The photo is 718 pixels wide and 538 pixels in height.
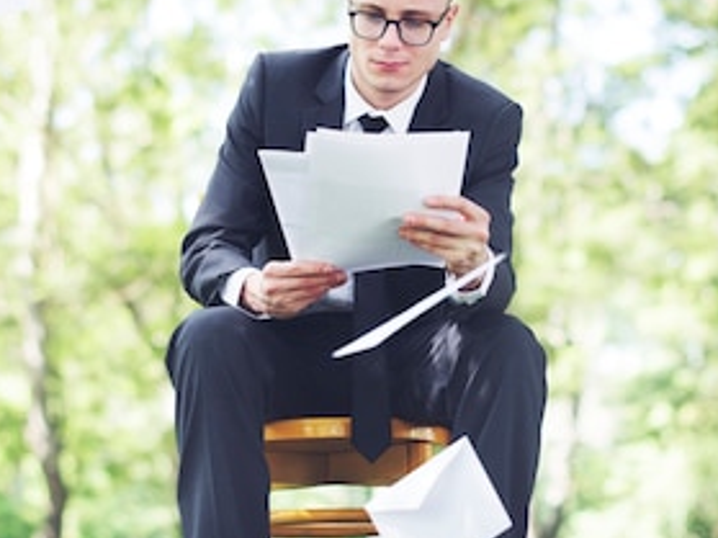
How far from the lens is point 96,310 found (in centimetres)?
1843

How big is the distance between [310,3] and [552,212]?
3199 mm

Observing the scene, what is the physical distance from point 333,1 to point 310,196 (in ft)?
45.4

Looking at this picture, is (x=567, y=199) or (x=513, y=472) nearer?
(x=513, y=472)

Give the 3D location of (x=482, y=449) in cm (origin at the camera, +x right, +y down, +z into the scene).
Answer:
(22, 33, 299)

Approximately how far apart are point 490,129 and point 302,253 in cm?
64

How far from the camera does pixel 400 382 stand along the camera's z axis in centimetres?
326

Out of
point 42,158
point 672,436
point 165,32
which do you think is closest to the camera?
point 42,158

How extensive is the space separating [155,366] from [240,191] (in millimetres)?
15932

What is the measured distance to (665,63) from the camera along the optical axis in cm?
1623

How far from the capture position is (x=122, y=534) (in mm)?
46976

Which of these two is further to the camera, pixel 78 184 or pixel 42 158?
pixel 78 184

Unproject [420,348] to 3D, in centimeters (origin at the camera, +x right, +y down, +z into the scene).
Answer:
(12, 16, 325)

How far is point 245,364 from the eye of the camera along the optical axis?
3035 millimetres

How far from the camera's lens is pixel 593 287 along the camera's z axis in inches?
633

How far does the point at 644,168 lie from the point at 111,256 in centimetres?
538

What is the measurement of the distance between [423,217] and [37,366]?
37.1 feet

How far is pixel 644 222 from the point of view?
1658cm

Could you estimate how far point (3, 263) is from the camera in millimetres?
18371

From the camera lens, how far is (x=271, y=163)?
2907mm

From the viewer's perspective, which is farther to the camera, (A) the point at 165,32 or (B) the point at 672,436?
(B) the point at 672,436

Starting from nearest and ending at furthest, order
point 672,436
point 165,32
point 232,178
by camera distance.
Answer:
point 232,178 < point 165,32 < point 672,436

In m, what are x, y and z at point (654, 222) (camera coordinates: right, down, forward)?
(3.01, -0.47, 16.70)
